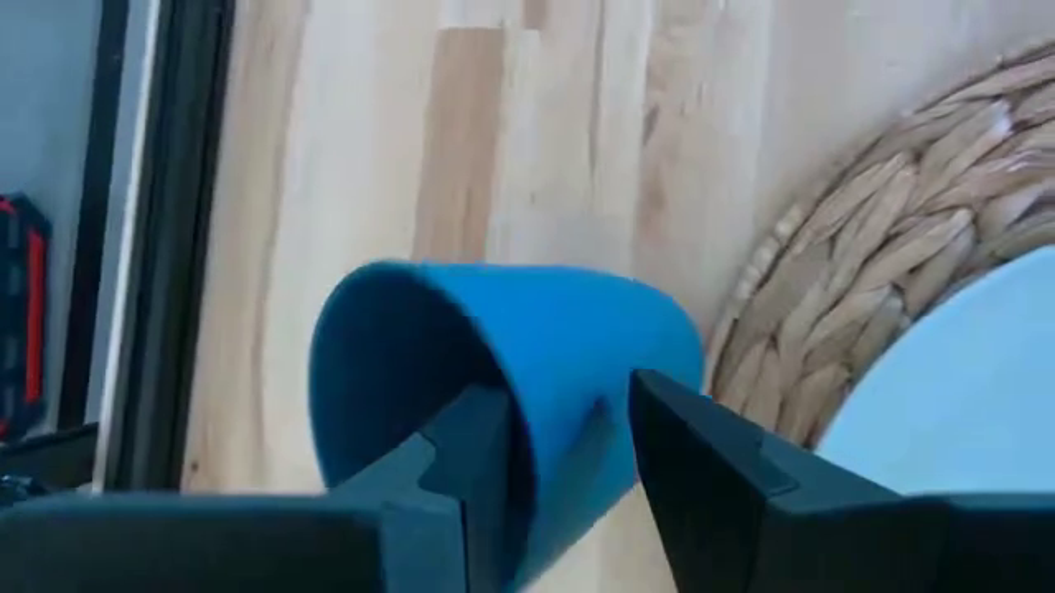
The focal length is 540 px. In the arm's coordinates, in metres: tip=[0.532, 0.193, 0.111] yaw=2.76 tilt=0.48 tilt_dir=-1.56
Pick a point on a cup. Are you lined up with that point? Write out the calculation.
Cup: at (569, 354)
Spot straight below the gripper: (580, 394)
Offset right in the image ≈ -0.002 m
Offset up in the image ≈ 0.008 m
Image right, in the arm's axes = (cos(yaw), sin(yaw)) = (cos(2.76), sin(2.76)) = (-0.928, 0.372)
Image up, in the arm's axes = (-sin(yaw), cos(yaw)) = (-0.372, -0.928)
Move = offset right × image right + offset up × image up = -0.002 × (-0.928, 0.372) + 0.008 × (-0.372, -0.928) = (-0.001, -0.008) m
Target = tip + move = (0.532, 0.193) + (-0.001, -0.008) = (0.531, 0.185) m
Distance to move = √((-0.001)² + (-0.008)²) = 0.008 m
Lined up (within 0.02 m)? 0.008 < 0.02, so yes
